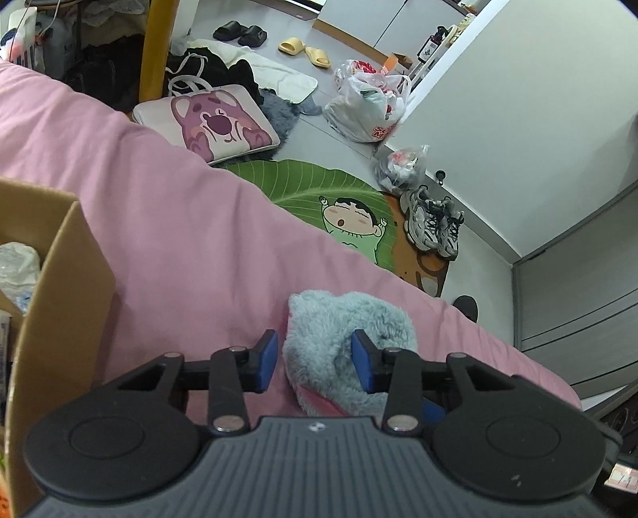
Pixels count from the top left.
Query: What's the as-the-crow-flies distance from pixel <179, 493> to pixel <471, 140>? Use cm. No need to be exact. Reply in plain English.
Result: Around 120 centimetres, point to point.
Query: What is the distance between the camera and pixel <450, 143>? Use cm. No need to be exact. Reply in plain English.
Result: Depth: 98 centimetres.
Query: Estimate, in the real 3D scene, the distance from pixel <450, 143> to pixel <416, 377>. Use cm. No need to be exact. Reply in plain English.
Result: Approximately 114 centimetres.
